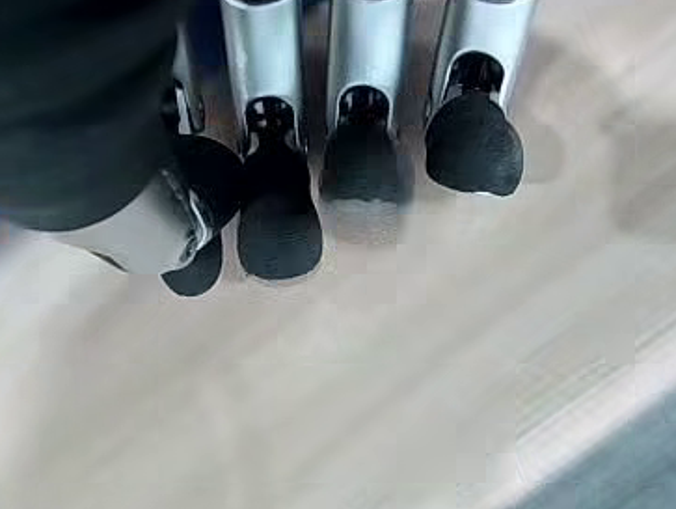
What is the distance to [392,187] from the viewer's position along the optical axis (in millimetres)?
121

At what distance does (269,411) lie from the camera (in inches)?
5.15

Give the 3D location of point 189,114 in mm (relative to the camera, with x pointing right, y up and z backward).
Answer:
(-32, 30, -122)

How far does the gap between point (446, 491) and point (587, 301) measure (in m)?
0.049

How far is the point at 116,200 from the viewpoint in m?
0.077

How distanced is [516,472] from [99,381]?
94 mm

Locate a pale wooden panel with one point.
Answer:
[148, 457]

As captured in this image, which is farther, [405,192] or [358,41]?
[405,192]

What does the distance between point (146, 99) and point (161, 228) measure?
0.032 m

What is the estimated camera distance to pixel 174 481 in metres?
0.128

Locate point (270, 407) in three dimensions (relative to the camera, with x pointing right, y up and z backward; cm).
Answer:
(-1.5, -3.4, -13.1)

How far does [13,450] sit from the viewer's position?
0.440 ft

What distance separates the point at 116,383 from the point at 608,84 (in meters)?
0.134

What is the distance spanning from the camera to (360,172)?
12.0 centimetres

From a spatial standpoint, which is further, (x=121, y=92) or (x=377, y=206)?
(x=377, y=206)

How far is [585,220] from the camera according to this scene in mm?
137

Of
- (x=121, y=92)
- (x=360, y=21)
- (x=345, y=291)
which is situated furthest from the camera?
(x=345, y=291)

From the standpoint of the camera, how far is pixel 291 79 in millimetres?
121
